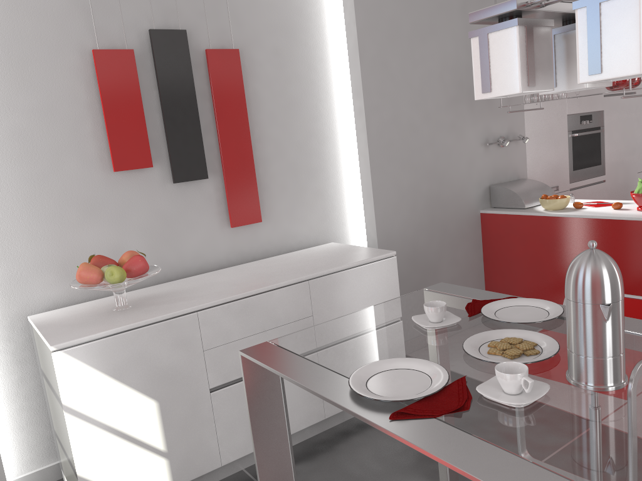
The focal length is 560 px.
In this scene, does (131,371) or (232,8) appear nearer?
(131,371)

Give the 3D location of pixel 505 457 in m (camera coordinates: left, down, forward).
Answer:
(-0.30, 0.35, 0.90)

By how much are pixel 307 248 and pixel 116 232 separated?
121 centimetres

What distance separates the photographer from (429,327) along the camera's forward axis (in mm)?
1490

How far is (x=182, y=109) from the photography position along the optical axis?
2997 millimetres

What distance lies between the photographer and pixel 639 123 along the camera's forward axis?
5505mm

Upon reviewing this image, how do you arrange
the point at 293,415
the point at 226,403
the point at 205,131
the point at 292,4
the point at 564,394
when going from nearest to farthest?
the point at 564,394
the point at 226,403
the point at 293,415
the point at 205,131
the point at 292,4

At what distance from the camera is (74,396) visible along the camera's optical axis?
2.20m

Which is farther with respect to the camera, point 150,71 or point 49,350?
point 150,71

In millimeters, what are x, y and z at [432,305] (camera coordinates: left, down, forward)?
(-317, 184, 1573)

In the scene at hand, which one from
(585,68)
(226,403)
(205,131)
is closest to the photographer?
(585,68)

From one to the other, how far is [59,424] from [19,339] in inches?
21.3

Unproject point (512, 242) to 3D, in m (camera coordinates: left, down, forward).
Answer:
(-1.40, 0.02, 4.05)

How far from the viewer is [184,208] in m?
3.11

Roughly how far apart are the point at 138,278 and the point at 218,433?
81 cm

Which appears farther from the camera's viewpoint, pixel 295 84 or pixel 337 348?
pixel 295 84

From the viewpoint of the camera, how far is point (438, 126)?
3.91 meters

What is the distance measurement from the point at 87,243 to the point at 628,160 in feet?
16.4

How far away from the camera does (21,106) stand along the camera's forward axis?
103 inches

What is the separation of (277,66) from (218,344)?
176 centimetres

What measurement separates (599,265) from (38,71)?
260cm

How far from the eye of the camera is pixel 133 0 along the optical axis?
2.86 meters

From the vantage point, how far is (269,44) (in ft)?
10.9
